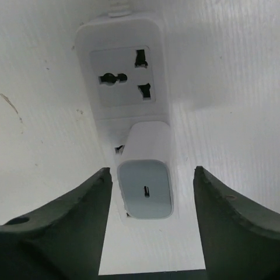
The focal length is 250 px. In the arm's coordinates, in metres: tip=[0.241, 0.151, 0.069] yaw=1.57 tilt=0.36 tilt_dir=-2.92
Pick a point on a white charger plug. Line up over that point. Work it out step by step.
White charger plug: at (145, 188)
Going straight down, the gripper lands at: (149, 170)
Gap right in the image ≈ -0.002 m
Gap up in the image ≈ -0.002 m
Image right, in the arm's axes = (cos(yaw), sin(yaw)) = (cos(1.57), sin(1.57)) = (0.001, 1.000)
Image up, in the arm's axes = (-sin(yaw), cos(yaw)) = (-1.000, 0.001)
Move = gap right × image right + gap up × image up = -0.002 × (0.001, 1.000) + (-0.002) × (-1.000, 0.001) = (0.002, -0.002) m
New position = tip + move = (0.241, 0.151) + (0.002, -0.002) = (0.243, 0.149) m
Distance to move = √(0.002² + (-0.002)²) = 0.003 m
Lined up already (within 0.02 m)? 0.003 < 0.02, so yes
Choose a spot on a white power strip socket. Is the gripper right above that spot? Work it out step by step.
White power strip socket: at (121, 76)
Going straight down, the gripper lands at: (149, 170)
Gap right in the image ≈ -0.019 m
Gap up in the image ≈ 0.048 m
Image right, in the arm's axes = (cos(yaw), sin(yaw)) = (cos(1.57), sin(1.57)) = (0.001, 1.000)
Image up, in the arm's axes = (-sin(yaw), cos(yaw)) = (-1.000, 0.001)
Move = gap right × image right + gap up × image up = -0.019 × (0.001, 1.000) + 0.048 × (-1.000, 0.001) = (-0.048, -0.019) m
New position = tip + move = (0.241, 0.151) + (-0.048, -0.019) = (0.193, 0.132) m
Distance to move = √((-0.048)² + (-0.019)²) = 0.052 m
Lined up (within 0.02 m)? 0.052 ≥ 0.02, so no
